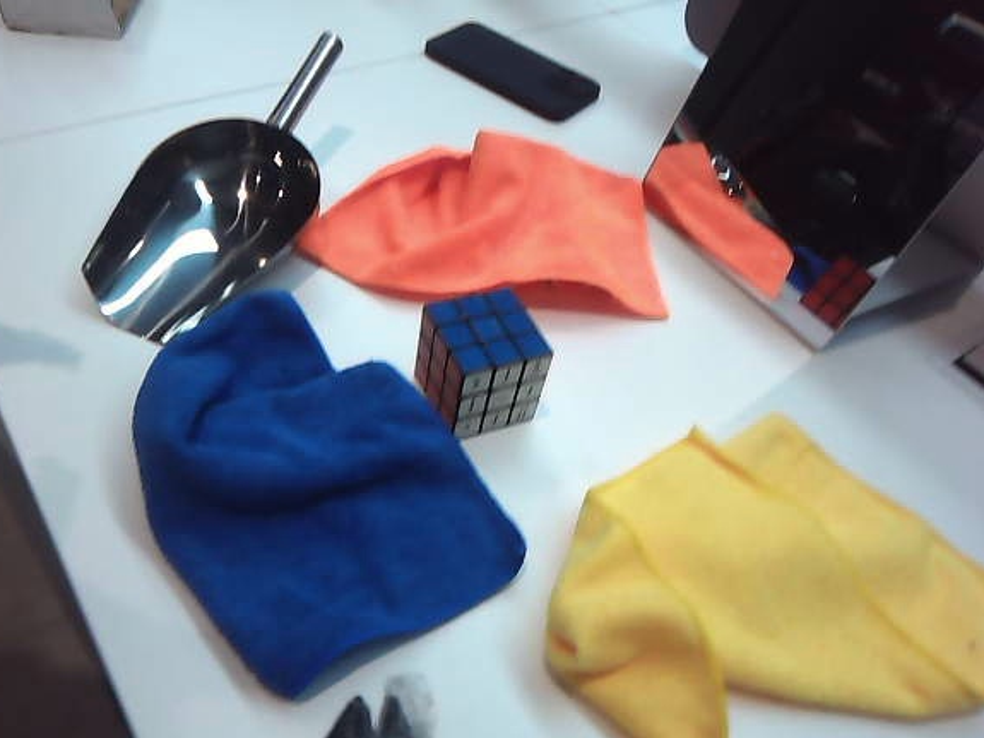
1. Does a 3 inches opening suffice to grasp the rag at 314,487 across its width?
Nope
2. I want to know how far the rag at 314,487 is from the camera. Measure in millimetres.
Around 390 millimetres
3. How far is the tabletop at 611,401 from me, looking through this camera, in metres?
Around 0.492 metres
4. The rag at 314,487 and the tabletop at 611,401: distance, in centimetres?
Around 20.4 centimetres
